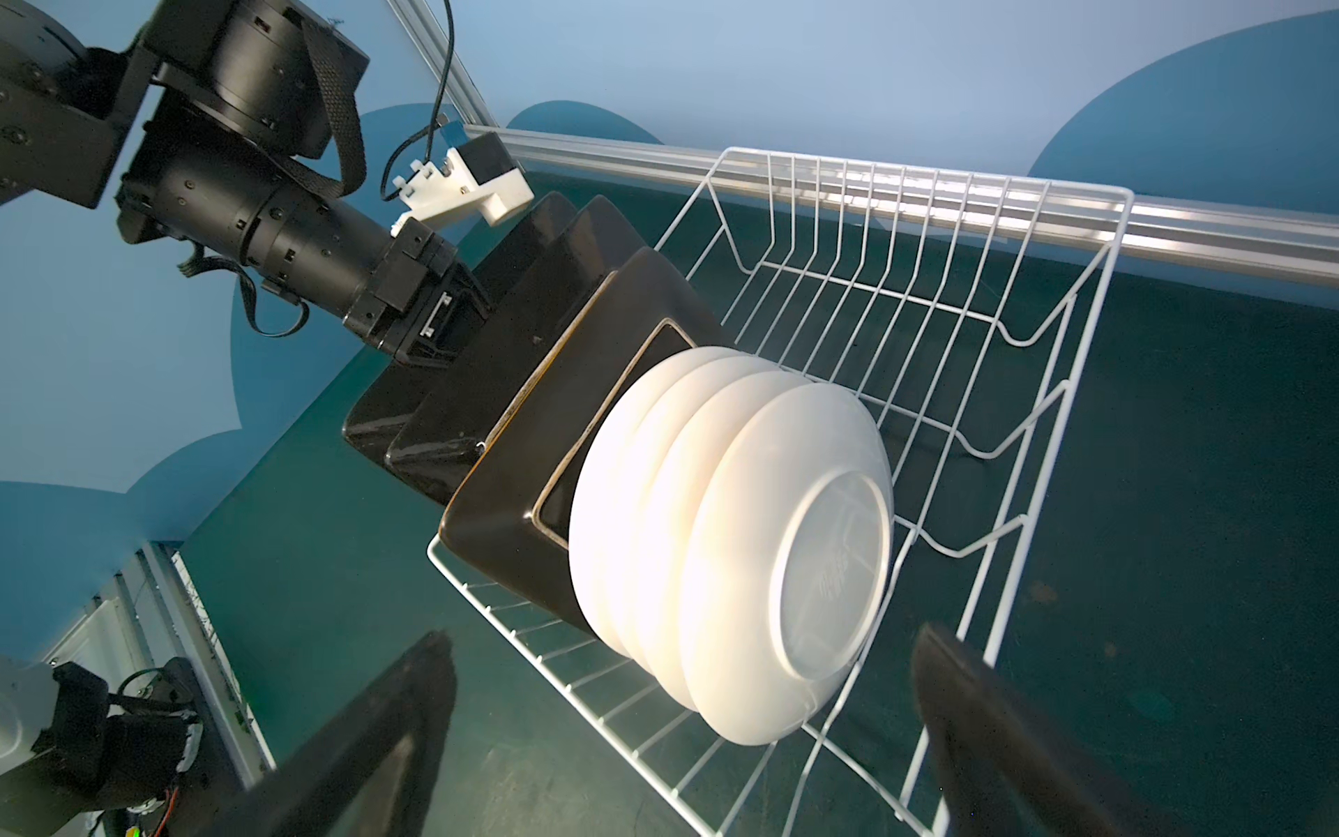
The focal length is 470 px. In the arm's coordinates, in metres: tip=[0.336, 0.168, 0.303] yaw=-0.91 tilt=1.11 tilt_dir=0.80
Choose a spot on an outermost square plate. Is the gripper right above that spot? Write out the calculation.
Outermost square plate: at (377, 427)
Spot straight below the gripper: (777, 719)
Error right in the picture ≈ -0.210 m
Error up in the picture ≈ 0.133 m
Picture right, in the arm's axes = (cos(yaw), sin(yaw)) = (cos(-0.91), sin(-0.91)) = (0.614, -0.790)
Picture up, in the arm's axes = (-sin(yaw), cos(yaw)) = (0.790, 0.614)
Move = error right × picture right + error up × picture up = -0.210 × (0.614, -0.790) + 0.133 × (0.790, 0.614) = (-0.024, 0.248) m
New position = tip + move = (0.336, 0.168) + (-0.024, 0.248) = (0.312, 0.416) m
Length of the move = √((-0.024)² + 0.248²) = 0.249 m
Lined up (within 0.02 m)? 0.249 ≥ 0.02, so no
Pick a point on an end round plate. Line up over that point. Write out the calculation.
End round plate: at (796, 565)
Spot straight below the gripper: (777, 719)
Error right in the picture ≈ 0.022 m
Error up in the picture ≈ 0.060 m
Picture right, in the arm's axes = (cos(yaw), sin(yaw)) = (cos(-0.91), sin(-0.91)) = (0.614, -0.790)
Picture up, in the arm's axes = (-sin(yaw), cos(yaw)) = (0.790, 0.614)
Move = error right × picture right + error up × picture up = 0.022 × (0.614, -0.790) + 0.060 × (0.790, 0.614) = (0.061, 0.019) m
New position = tip + move = (0.336, 0.168) + (0.061, 0.019) = (0.397, 0.187) m
Length of the move = √(0.061² + 0.019²) = 0.064 m
Already lined up (within 0.02 m)? 0.064 ≥ 0.02, so no
